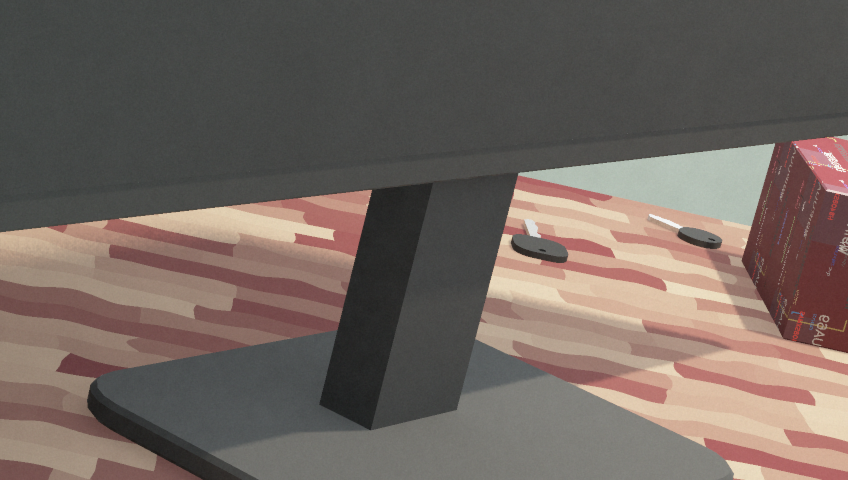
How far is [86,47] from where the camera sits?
751mm

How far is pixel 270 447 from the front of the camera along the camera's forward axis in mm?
925

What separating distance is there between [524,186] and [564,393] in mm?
361

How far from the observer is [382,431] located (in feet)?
3.177

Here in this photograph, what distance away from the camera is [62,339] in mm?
1009

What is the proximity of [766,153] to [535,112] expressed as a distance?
3684 mm

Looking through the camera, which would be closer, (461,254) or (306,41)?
(306,41)

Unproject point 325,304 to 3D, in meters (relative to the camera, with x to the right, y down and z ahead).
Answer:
(-0.042, 0.028, 1.130)

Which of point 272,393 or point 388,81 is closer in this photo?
point 388,81

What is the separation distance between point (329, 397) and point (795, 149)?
40.8 cm

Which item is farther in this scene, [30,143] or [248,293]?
[248,293]

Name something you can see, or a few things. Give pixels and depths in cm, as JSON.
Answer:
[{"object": "key", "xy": [689, 233], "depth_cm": 138.6}]

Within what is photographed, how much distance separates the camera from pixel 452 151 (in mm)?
925

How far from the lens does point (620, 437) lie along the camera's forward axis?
3.367 ft

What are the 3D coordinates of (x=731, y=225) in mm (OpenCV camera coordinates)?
(168, -8, 1440)

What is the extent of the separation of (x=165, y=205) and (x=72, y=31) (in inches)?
3.22

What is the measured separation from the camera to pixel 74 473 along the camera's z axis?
887 mm

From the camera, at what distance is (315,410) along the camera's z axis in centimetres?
97.2
